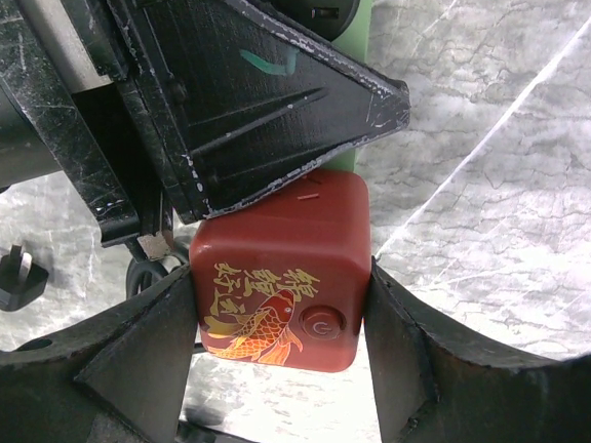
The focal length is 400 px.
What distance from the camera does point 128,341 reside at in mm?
85

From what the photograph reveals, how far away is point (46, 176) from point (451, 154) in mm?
233

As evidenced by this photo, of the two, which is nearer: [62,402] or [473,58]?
[62,402]

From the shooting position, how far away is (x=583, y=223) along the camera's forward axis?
18.7 centimetres

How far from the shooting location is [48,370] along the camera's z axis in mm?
59

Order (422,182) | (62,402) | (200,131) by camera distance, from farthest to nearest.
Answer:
(422,182) > (200,131) > (62,402)

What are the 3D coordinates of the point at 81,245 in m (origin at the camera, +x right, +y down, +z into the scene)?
(-0.144, 0.016, 0.271)

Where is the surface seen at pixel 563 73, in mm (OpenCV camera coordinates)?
(105, -58, 157)

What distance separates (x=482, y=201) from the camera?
192mm

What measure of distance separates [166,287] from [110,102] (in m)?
0.052

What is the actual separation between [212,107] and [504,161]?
134 mm

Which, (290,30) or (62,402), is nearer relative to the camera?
(62,402)

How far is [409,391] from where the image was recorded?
83 millimetres

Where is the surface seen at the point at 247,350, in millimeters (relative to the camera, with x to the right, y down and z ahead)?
(-17, 45, 140)

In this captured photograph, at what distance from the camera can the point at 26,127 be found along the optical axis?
0.096 metres

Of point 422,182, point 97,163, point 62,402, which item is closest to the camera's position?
point 62,402

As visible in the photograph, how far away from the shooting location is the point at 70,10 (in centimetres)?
7.8

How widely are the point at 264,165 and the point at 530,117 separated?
118mm

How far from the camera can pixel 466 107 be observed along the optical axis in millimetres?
172

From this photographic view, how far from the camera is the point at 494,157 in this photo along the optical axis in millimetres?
181

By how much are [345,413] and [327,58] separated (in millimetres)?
268

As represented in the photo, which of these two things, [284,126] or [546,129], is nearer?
[284,126]

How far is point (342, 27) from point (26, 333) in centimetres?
36.5
